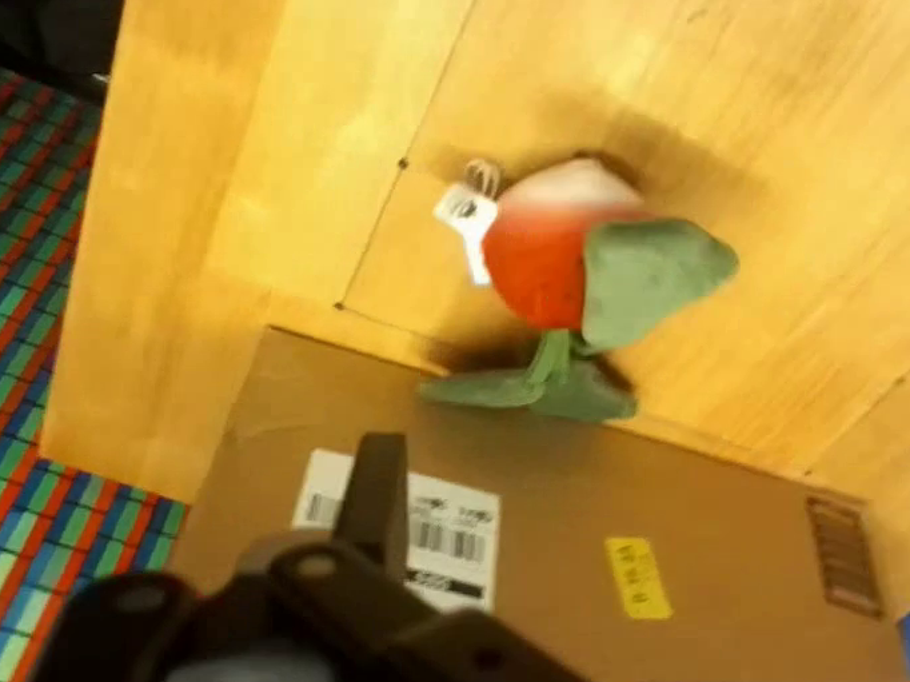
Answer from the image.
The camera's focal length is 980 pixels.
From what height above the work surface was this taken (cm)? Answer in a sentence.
The lens's height over the work surface is 41.5 centimeters.
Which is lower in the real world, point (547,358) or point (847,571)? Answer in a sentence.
Of point (547,358) and point (847,571), point (547,358) is lower.
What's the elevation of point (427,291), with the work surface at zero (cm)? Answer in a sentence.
Point (427,291) is 0.0 centimeters above the work surface.
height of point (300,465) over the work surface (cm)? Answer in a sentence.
Relative to the work surface, the height of point (300,465) is 9.6 centimeters.
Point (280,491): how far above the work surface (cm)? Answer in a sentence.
Relative to the work surface, the height of point (280,491) is 11.6 centimeters.
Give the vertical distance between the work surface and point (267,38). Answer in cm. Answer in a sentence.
Relative to the work surface, the height of point (267,38) is 0.0 centimeters.
